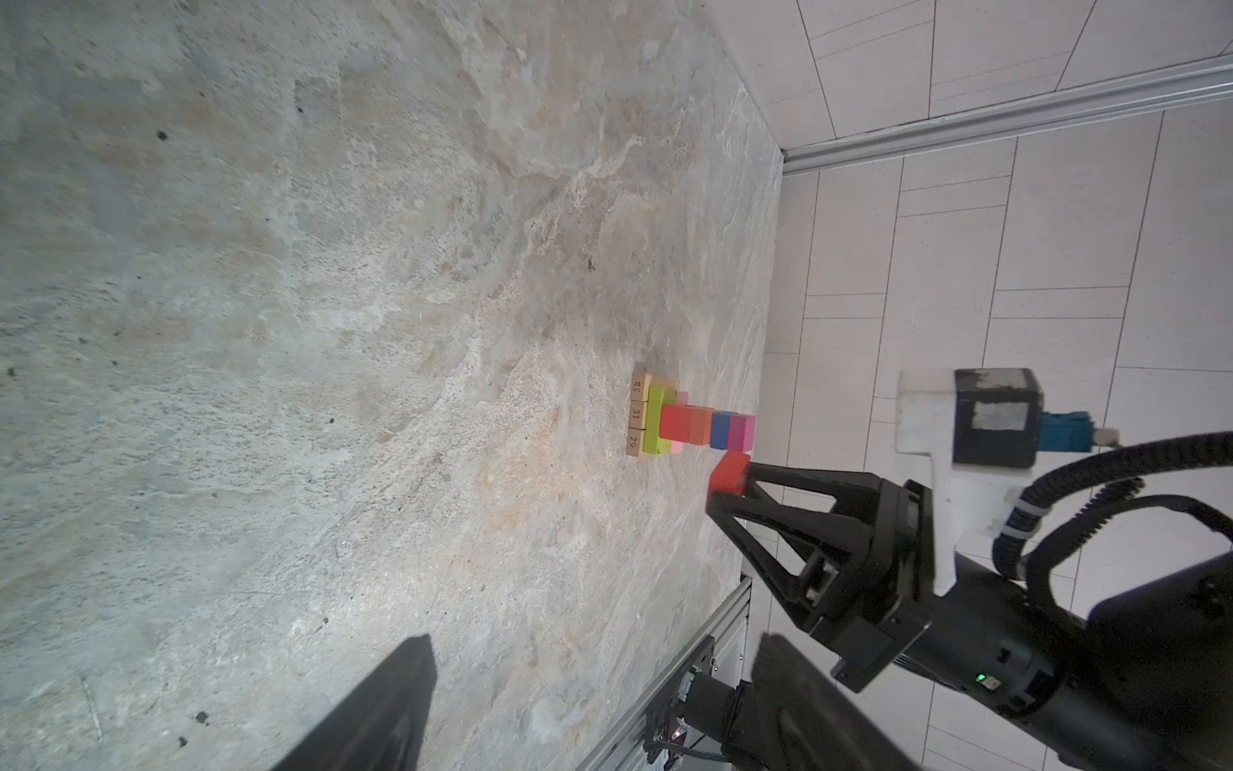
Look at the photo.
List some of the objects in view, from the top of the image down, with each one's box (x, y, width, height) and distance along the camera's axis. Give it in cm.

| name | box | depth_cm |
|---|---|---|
| green block | [643, 386, 33, 69] | 40.8 |
| wooden block | [688, 407, 26, 39] | 38.2 |
| blue block | [710, 412, 23, 38] | 38.5 |
| blue block | [1038, 412, 57, 40] | 16.7 |
| pink block | [728, 414, 28, 38] | 37.5 |

